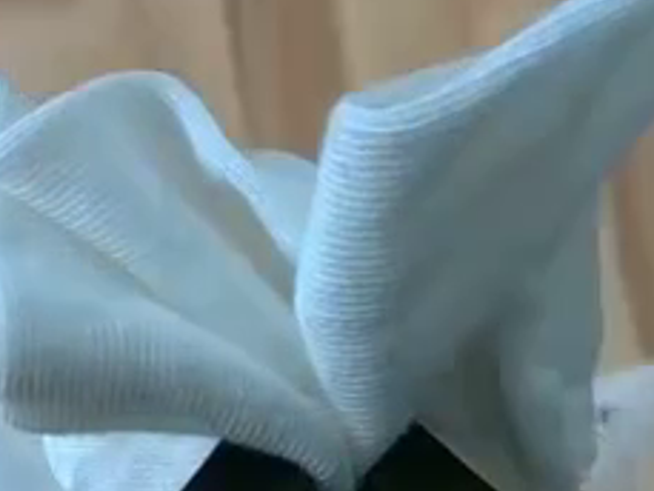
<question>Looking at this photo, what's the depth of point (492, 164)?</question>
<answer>8.3 cm.</answer>
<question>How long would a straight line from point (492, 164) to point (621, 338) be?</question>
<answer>27.3 cm.</answer>
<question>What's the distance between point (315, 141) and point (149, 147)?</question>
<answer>26.1 cm.</answer>
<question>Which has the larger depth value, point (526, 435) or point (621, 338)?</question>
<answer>Point (621, 338).</answer>
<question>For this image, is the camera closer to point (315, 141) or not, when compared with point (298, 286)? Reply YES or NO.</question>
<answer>NO.</answer>
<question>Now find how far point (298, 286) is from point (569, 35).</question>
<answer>3.1 cm.</answer>
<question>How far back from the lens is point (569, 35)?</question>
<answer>7.8 cm.</answer>
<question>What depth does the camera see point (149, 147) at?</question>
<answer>8.8 cm.</answer>
